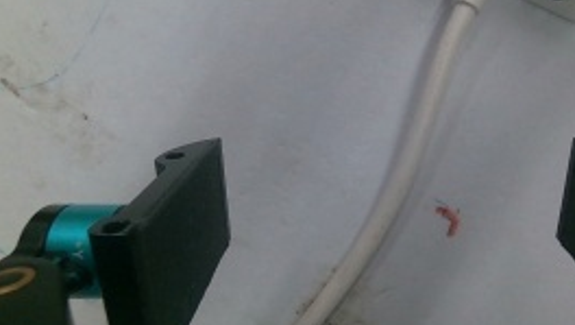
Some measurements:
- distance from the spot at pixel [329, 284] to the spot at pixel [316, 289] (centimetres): 0.5
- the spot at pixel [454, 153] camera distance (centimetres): 16.1
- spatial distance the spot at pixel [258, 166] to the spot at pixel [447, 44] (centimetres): 8.0
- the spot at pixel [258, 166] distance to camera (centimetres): 17.6
